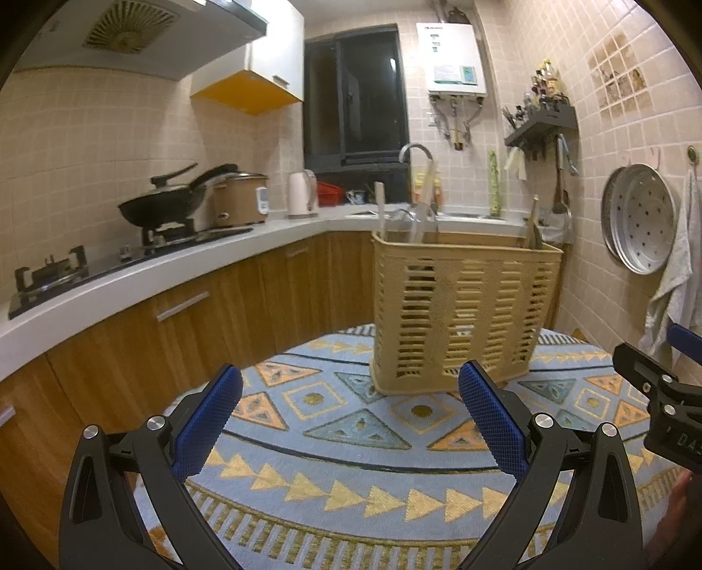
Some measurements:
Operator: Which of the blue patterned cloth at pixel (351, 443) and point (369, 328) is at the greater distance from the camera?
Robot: point (369, 328)
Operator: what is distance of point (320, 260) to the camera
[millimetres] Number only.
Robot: 1098
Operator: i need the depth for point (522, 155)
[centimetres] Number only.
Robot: 86.9
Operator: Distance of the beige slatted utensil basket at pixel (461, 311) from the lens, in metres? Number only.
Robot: 0.216
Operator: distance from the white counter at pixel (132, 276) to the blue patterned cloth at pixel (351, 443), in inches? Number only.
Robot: 16.2
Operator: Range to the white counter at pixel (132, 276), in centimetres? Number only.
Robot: 33.4
